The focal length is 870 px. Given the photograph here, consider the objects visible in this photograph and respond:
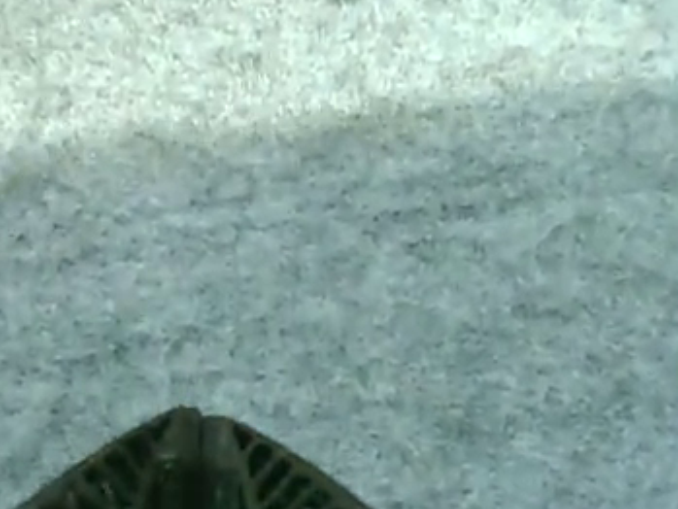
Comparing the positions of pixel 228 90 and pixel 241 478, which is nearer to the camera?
pixel 241 478

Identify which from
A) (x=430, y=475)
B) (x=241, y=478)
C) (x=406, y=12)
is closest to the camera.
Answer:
(x=241, y=478)

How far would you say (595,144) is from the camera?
18.2 centimetres

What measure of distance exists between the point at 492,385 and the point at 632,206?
1.79 inches

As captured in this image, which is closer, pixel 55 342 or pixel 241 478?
pixel 241 478

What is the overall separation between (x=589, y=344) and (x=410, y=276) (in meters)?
0.036

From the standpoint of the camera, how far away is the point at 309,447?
0.166 meters

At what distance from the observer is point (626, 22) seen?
188mm

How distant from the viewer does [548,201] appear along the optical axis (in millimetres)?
179

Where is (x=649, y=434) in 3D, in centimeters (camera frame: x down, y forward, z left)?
(3.4, 17.0, -5.8)

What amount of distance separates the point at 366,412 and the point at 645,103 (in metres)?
0.084

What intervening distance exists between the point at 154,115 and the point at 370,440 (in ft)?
0.258

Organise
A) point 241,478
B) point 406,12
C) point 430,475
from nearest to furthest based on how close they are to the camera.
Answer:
point 241,478 < point 430,475 < point 406,12

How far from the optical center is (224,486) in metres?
0.112

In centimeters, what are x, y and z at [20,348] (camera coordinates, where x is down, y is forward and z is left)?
(1.8, 16.7, 6.2)

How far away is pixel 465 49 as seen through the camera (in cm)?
18.5

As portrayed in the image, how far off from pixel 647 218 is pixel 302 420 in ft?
0.258

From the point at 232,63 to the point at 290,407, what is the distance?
0.236 feet

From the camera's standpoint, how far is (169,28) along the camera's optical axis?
18.3 centimetres

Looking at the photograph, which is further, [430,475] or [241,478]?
[430,475]

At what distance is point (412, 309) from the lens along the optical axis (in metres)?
0.172

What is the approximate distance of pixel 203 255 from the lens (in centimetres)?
17.3

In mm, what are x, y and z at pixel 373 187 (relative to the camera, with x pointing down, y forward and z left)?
(-13, 178, -7)
